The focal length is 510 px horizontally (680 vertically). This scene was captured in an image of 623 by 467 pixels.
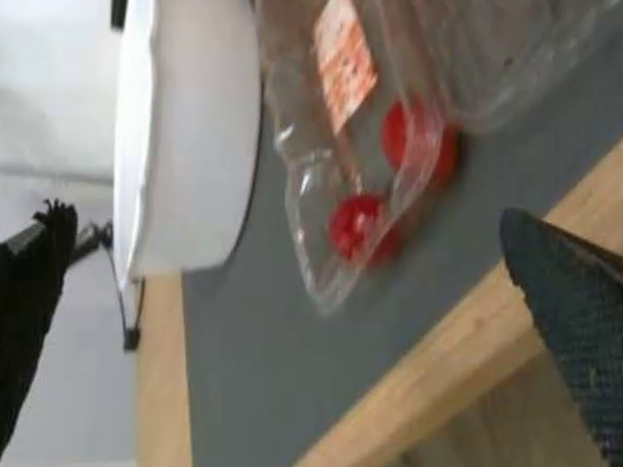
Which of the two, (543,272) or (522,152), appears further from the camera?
(522,152)

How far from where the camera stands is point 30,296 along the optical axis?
0.312 feet

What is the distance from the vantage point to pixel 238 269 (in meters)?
0.438

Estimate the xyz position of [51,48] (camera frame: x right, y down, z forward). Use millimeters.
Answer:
(-460, -247, 850)

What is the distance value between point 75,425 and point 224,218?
0.914 metres

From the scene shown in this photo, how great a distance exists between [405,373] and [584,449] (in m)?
0.840

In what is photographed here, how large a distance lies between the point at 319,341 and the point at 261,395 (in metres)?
0.098

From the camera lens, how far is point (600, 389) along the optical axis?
97mm

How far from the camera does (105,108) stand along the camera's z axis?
96.4 cm

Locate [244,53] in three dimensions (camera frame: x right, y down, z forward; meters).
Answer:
(-0.052, -0.103, 0.383)

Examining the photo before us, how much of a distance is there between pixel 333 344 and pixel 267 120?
153mm

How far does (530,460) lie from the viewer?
40.14 inches

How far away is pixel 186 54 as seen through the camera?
0.351m

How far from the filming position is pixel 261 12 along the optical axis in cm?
32.2

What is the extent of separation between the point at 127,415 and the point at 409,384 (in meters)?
1.076

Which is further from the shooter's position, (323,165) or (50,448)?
(50,448)

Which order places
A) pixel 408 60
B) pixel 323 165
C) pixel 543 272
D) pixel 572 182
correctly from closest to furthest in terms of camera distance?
1. pixel 543 272
2. pixel 572 182
3. pixel 408 60
4. pixel 323 165

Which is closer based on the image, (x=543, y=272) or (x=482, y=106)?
(x=543, y=272)

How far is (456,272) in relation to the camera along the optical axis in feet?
0.704

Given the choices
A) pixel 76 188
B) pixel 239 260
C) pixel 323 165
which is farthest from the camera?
pixel 76 188

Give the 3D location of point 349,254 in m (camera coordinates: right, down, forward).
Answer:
(0.016, 0.007, 0.232)

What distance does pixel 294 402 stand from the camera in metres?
0.340

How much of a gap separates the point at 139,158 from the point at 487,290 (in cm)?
42.1
